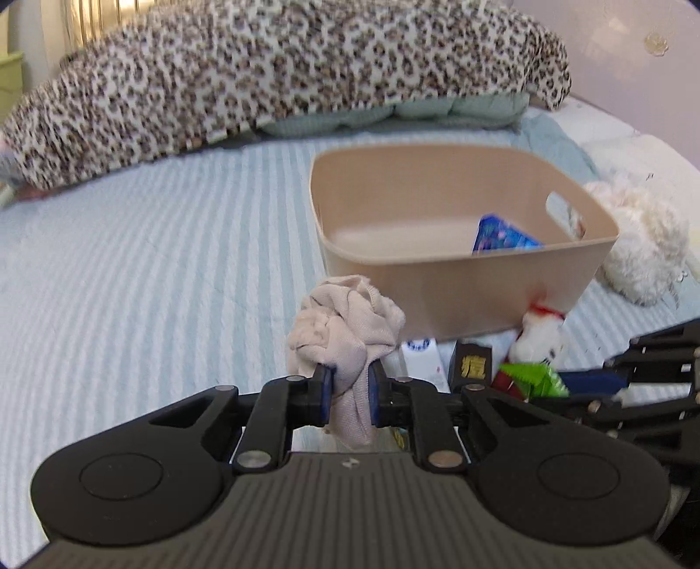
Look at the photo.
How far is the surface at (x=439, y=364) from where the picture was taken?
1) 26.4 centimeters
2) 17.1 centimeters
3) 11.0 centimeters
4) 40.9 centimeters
1) 26.4 centimeters
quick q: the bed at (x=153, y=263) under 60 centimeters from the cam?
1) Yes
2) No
1) Yes
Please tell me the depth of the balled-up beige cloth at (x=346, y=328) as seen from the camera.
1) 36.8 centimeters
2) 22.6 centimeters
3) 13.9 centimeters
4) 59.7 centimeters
3) 13.9 centimeters
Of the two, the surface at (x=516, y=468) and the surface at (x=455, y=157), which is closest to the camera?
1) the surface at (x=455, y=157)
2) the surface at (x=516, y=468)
2) the surface at (x=516, y=468)
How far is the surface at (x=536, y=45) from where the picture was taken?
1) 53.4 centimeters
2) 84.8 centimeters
1) 53.4 centimeters
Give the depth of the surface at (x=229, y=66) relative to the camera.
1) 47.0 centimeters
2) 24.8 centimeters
1) 47.0 centimeters
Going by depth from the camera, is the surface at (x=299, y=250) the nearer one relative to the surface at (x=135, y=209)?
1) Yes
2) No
1) Yes
